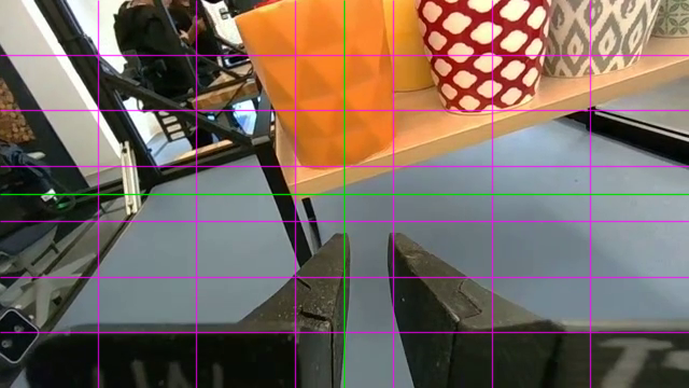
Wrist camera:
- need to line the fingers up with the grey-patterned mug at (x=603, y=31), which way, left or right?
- right
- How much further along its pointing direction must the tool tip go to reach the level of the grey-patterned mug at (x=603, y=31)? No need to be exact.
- around 15 cm
